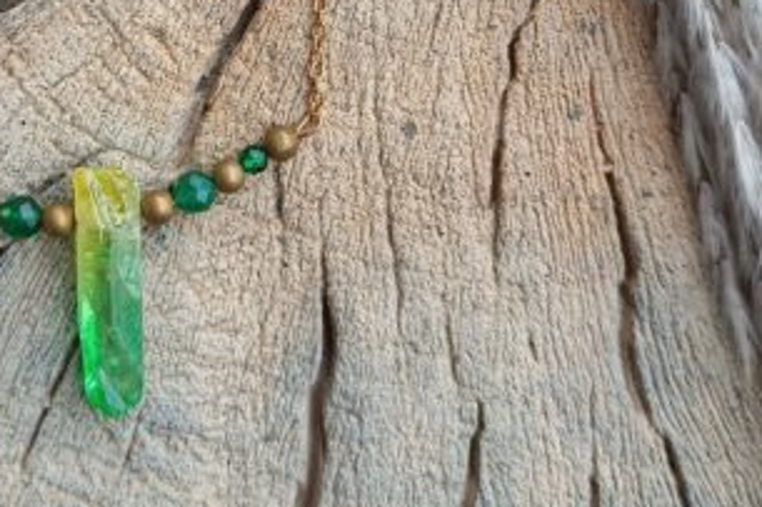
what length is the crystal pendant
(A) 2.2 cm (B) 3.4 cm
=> B
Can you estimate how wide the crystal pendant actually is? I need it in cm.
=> 0.8 cm
